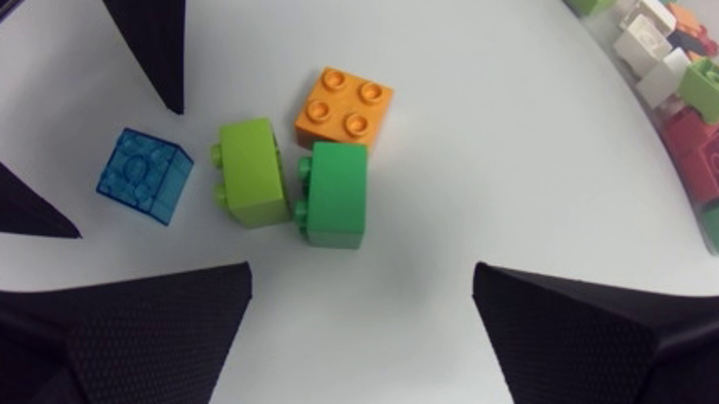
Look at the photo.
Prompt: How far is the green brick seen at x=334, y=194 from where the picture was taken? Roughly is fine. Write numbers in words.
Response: Thirteen centimetres.

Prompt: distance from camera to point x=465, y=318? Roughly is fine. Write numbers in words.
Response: Fifteen centimetres.

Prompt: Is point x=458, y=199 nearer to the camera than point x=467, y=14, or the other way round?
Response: Point x=458, y=199.

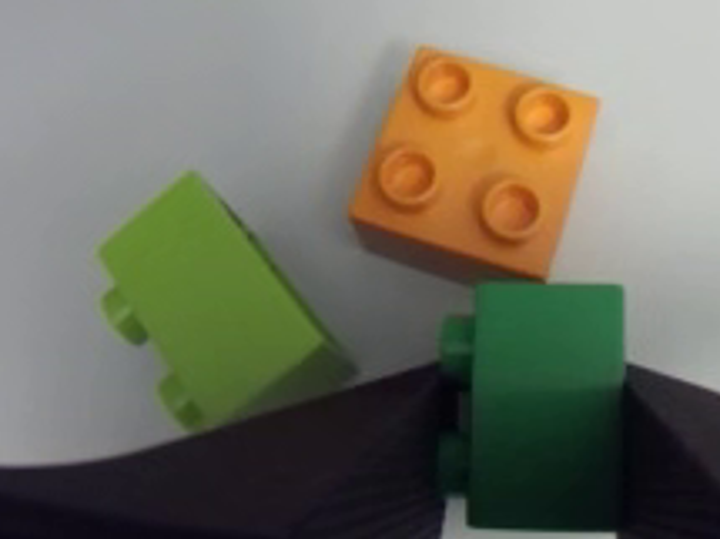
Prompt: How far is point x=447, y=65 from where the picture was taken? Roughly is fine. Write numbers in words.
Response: Twelve centimetres.

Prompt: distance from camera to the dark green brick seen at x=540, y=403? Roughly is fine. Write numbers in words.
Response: Nine centimetres.

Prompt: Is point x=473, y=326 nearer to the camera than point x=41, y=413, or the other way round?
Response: Point x=473, y=326.

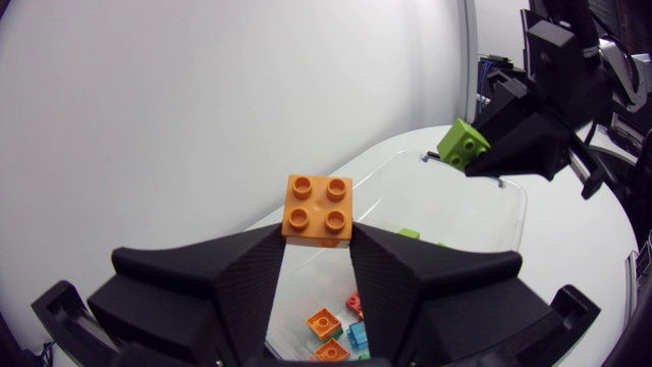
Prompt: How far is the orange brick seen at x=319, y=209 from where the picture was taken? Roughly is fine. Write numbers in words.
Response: Ten centimetres.

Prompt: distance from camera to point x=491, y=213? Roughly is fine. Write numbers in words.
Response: Twenty-two centimetres.

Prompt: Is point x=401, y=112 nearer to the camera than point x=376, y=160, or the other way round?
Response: Point x=376, y=160.

